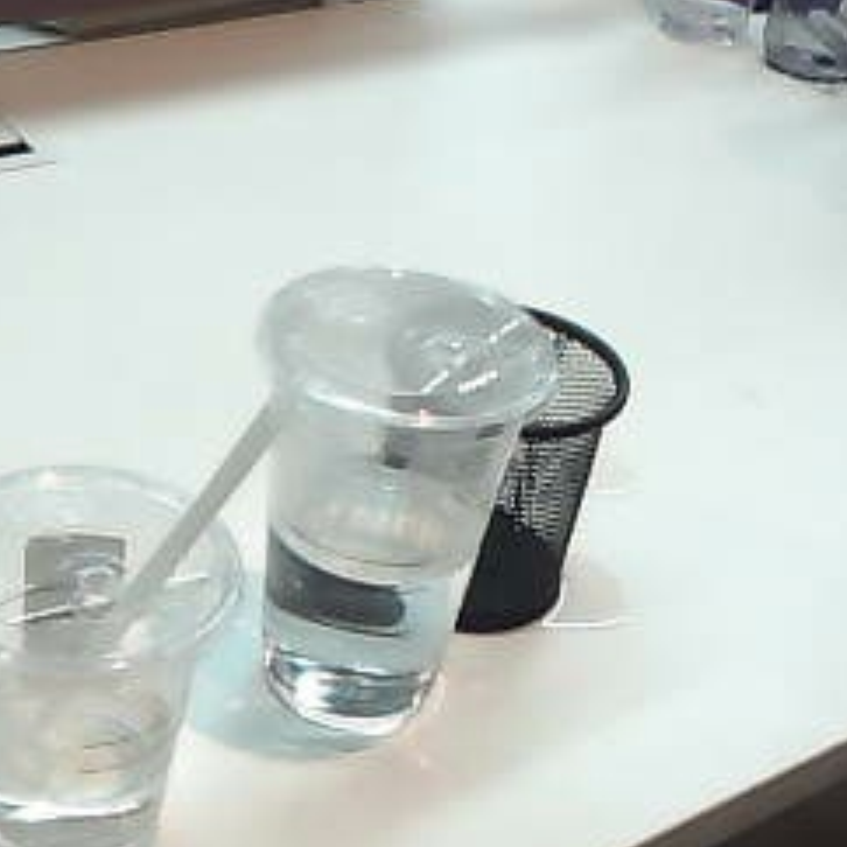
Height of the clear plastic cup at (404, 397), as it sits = 15 cm
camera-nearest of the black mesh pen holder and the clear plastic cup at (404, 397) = the clear plastic cup
